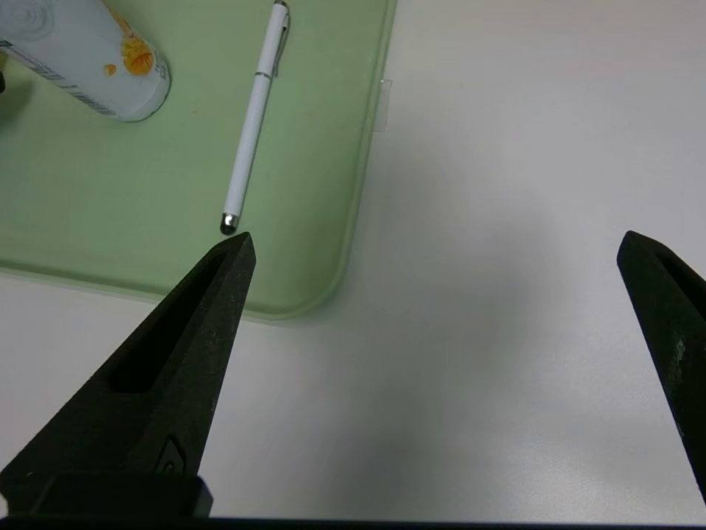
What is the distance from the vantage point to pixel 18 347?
29.7cm

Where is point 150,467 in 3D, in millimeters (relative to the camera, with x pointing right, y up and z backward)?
(-29, -29, -70)

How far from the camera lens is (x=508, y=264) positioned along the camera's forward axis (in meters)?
0.23

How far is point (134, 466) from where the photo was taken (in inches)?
2.59

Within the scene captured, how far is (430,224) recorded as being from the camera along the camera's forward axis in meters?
0.24

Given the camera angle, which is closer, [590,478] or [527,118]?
[590,478]

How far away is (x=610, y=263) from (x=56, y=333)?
30.6 cm

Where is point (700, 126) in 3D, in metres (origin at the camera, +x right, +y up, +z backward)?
(0.168, 0.067, -0.215)

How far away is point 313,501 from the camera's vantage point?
234 millimetres

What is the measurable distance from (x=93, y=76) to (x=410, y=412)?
23.4cm

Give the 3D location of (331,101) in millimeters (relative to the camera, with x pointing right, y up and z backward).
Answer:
(-12, 91, -269)

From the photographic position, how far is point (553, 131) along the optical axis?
0.23 metres

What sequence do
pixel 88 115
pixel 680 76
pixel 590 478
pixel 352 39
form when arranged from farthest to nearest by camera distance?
pixel 88 115
pixel 352 39
pixel 680 76
pixel 590 478

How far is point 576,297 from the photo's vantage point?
21.7 centimetres

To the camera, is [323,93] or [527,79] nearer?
[527,79]

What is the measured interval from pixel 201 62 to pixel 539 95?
0.653ft

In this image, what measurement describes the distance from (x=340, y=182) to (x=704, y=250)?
18.0 cm

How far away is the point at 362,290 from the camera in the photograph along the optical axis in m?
0.25

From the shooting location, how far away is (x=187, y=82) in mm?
298

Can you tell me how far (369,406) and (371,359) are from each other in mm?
23

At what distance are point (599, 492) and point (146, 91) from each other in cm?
31.3

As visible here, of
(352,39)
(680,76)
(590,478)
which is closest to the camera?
(590,478)
